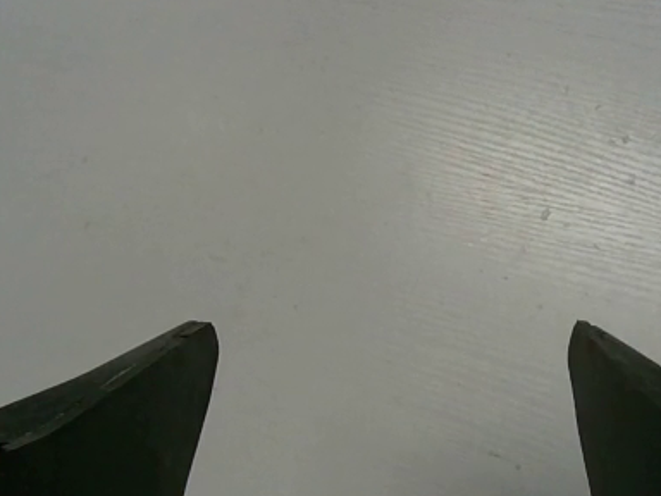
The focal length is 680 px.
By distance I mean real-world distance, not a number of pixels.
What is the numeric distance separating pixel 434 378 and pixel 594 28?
0.678 feet

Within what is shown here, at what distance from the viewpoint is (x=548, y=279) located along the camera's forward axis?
1.122 ft

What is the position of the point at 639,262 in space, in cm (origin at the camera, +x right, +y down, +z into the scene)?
(15.6, 0.7, 32.4)

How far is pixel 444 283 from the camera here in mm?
364

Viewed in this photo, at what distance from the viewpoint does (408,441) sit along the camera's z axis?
36.2 centimetres

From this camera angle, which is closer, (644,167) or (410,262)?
(644,167)

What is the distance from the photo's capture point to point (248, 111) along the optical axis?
0.428 meters

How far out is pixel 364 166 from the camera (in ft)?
1.287

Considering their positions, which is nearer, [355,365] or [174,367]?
[174,367]

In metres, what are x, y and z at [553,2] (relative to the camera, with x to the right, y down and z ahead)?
(0.122, -0.134, 0.359)

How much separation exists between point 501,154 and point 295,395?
180 mm

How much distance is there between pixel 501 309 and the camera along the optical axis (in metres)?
0.350

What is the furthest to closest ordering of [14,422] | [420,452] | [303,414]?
[303,414] → [420,452] → [14,422]

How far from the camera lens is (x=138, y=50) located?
469 mm

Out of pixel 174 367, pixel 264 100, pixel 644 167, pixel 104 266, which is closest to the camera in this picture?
pixel 174 367

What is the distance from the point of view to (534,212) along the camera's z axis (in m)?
0.349

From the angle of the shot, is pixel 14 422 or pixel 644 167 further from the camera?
pixel 644 167

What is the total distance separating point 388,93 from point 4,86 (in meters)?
0.292

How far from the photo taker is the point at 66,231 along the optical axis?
475 millimetres

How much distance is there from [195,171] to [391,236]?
0.139 meters

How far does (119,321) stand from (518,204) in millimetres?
263

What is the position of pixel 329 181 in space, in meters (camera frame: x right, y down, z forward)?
(0.001, -0.039, 0.400)

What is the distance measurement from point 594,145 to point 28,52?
397 mm
